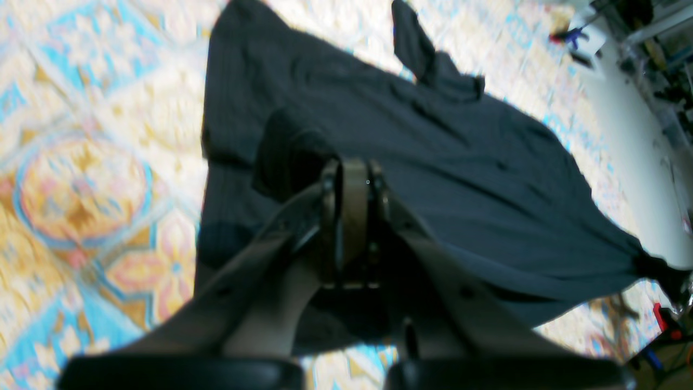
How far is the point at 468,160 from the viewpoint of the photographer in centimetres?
40.3

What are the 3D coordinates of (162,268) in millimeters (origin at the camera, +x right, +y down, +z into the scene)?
(-145, 54, 223)

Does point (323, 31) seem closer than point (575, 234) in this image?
Yes

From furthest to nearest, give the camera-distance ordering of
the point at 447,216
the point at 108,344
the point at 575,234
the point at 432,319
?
the point at 575,234 > the point at 447,216 > the point at 108,344 > the point at 432,319

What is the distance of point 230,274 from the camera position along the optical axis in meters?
0.069

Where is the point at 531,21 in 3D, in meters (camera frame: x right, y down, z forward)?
(0.432, -0.427, 0.702)

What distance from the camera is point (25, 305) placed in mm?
183

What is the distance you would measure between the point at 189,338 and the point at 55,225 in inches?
9.15

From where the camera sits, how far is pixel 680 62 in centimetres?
123.2

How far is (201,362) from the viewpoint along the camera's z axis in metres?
0.040

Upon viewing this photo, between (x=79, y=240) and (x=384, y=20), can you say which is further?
(x=384, y=20)

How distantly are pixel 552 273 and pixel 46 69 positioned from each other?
60.6 centimetres

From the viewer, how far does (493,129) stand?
47.9 centimetres

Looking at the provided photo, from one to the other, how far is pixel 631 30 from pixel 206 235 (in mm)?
1713

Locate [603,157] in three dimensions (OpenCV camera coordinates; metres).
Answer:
(0.586, -0.094, 0.679)

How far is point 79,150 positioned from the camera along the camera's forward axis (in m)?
0.220

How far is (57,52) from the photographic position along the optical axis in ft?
0.758

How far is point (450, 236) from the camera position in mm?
354

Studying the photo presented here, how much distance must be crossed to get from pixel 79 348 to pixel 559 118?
81.0cm

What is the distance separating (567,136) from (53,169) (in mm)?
801

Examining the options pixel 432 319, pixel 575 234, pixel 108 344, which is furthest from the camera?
pixel 575 234

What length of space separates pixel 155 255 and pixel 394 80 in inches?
13.25

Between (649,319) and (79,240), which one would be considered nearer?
(79,240)
